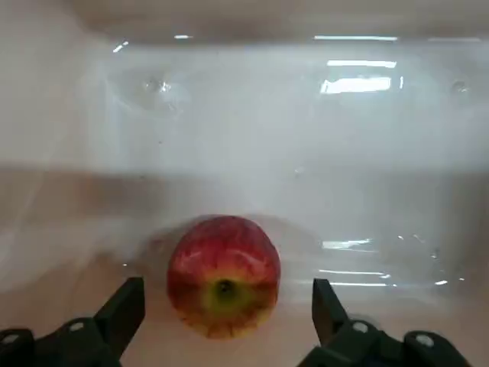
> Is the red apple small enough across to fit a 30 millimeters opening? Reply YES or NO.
NO.
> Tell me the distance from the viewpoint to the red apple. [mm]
157 millimeters.
